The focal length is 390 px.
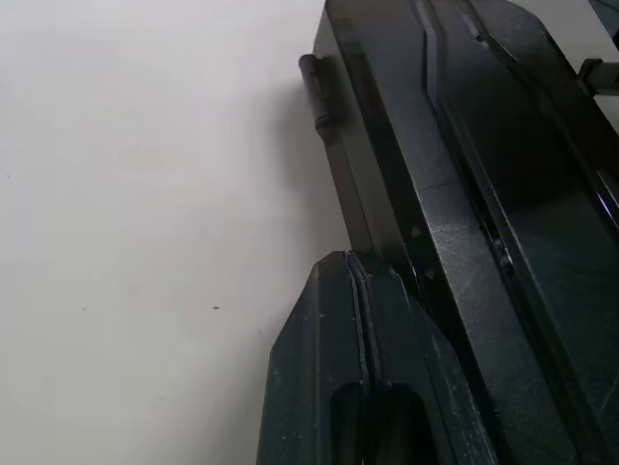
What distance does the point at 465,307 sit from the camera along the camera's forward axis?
7.6 centimetres

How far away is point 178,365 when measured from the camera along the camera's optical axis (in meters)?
0.09

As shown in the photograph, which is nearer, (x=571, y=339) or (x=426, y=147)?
(x=571, y=339)

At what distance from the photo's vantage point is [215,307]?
0.10 meters

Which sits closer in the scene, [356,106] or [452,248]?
[452,248]

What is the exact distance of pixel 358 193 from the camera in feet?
0.34

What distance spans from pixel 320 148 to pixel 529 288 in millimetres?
75

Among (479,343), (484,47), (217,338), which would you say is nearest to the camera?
(479,343)

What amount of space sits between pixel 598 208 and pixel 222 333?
9.6 cm

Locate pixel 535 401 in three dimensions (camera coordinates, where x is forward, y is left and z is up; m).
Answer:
(0.069, -0.040, -0.030)

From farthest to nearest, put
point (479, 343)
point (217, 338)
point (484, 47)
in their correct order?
point (484, 47), point (217, 338), point (479, 343)

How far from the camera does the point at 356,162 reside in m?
0.10

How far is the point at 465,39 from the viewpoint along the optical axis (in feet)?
0.39

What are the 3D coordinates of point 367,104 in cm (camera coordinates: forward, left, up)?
(10.2, -1.5, 3.4)

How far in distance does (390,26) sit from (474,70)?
0.03m

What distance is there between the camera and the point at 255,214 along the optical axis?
0.370 feet

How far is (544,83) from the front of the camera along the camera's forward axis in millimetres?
117

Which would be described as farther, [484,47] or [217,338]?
[484,47]

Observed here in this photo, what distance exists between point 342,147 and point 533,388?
0.07 metres

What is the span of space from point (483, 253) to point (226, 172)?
0.07m

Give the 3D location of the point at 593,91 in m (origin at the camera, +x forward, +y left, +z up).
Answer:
(0.136, -0.100, 0.050)

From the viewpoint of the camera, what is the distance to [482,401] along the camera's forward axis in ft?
0.23
